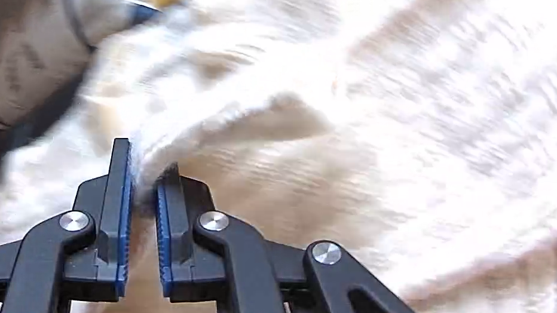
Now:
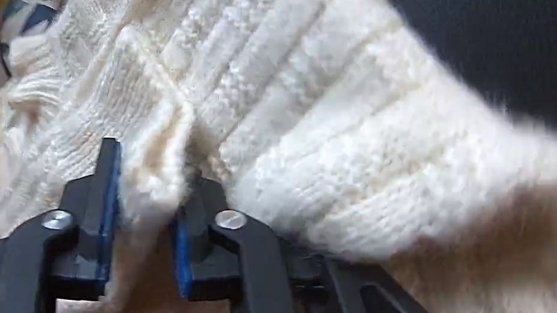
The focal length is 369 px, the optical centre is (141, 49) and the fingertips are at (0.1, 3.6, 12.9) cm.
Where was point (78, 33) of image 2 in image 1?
[309, 0]
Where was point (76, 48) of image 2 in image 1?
[303, 13]
